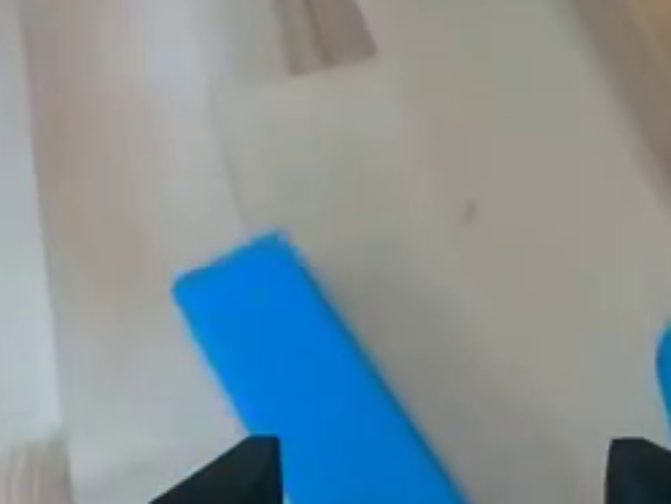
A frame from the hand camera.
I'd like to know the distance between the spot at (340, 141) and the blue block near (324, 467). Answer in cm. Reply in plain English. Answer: The blue block near (324, 467) lies at a distance from the spot at (340, 141) of about 9 cm.
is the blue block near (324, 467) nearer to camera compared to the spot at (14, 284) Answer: yes
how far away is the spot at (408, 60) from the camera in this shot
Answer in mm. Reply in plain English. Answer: The range from the camera to the spot at (408, 60) is 222 mm.
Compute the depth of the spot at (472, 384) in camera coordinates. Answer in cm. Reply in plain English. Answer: Seen from the camera, the spot at (472, 384) lies at a depth of 17 cm.
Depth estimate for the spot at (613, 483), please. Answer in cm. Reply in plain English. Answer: Seen from the camera, the spot at (613, 483) lies at a depth of 10 cm.
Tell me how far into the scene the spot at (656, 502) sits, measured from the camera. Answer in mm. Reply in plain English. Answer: The camera is separated from the spot at (656, 502) by 88 mm.
